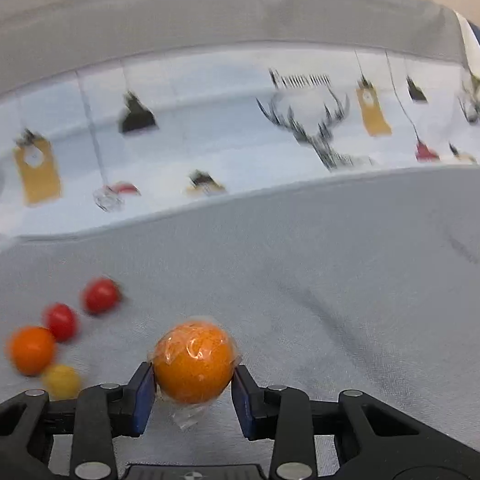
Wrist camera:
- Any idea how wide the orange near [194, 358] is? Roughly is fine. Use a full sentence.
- For the orange near [194, 358], the width is 0.03m.
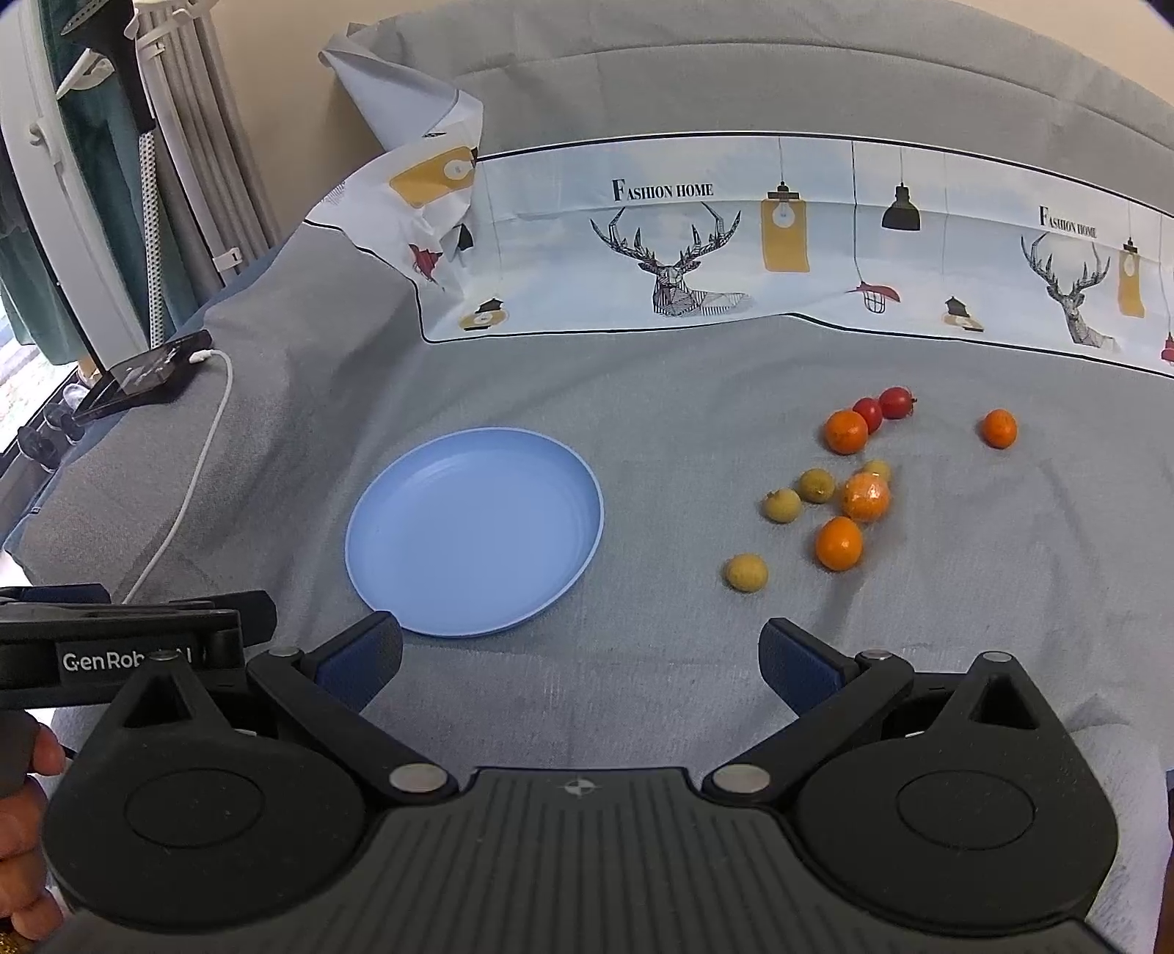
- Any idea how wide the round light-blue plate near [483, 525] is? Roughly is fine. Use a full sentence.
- For the round light-blue plate near [483, 525], the width is 0.19m.
